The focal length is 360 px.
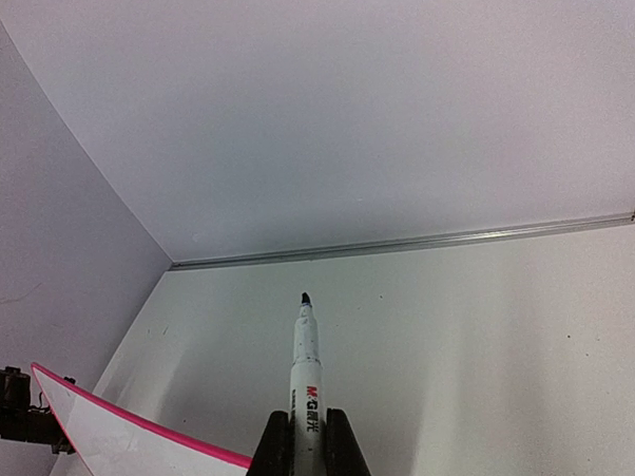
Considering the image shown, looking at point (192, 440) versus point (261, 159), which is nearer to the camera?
point (192, 440)

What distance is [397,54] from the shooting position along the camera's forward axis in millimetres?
449

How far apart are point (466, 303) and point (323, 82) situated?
39.1cm

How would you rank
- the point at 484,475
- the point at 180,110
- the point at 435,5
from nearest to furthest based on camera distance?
1. the point at 484,475
2. the point at 435,5
3. the point at 180,110

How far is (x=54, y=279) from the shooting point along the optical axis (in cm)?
68.7

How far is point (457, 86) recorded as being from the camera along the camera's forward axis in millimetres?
453

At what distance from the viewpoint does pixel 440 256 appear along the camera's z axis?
59.2cm

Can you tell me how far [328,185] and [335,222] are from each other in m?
0.088

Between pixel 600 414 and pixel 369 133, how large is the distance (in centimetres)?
50.9

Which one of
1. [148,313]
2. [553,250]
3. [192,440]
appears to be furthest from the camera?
[148,313]

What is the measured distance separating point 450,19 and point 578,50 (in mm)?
181

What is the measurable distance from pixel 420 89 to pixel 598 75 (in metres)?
0.264

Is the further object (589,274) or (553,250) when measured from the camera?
(553,250)

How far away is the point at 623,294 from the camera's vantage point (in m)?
0.381

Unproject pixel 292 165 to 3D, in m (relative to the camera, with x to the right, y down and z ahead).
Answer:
(-0.044, -0.130, 0.640)

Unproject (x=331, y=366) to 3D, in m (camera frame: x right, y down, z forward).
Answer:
(0.022, 0.193, 0.524)

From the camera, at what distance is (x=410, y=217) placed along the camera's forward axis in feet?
2.112

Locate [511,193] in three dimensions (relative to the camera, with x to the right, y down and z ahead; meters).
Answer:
(0.319, -0.073, 0.539)

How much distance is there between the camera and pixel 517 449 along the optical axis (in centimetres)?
32.4

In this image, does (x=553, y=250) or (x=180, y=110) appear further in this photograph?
(x=180, y=110)

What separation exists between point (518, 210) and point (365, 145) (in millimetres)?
284

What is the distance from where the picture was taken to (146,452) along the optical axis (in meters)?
0.227

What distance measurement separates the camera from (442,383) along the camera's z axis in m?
0.430
